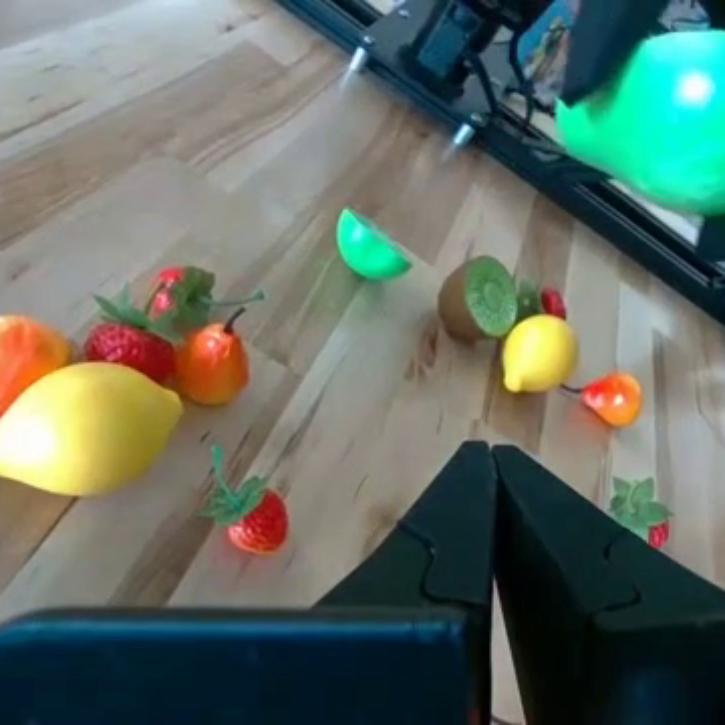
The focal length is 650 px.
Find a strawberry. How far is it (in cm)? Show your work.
Pixel: (248, 510)
Edges: (227, 525), (259, 478)
Size in pixels = sqrt((259 - 227)**2 + (525 - 478)**2) = 57 px
Actual size ~ 2.1 cm
Distance = focal length * actual size / size in pixels = 650 * 2.1 / 57 = 23.9 cm
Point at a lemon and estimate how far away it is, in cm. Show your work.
Pixel: (79, 436)
Edges: (59, 492), (94, 364)
Size in pixels = sqrt((94 - 59)**2 + (492 - 364)**2) = 133 px
Actual size ~ 4.2 cm
Distance = focal length * actual size / size in pixels = 650 * 4.2 / 133 = 20.5 cm
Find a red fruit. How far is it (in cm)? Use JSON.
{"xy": [552, 301], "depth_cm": 41.4}
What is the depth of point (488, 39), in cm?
54.1
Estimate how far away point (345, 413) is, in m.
0.309
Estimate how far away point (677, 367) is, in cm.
51.8
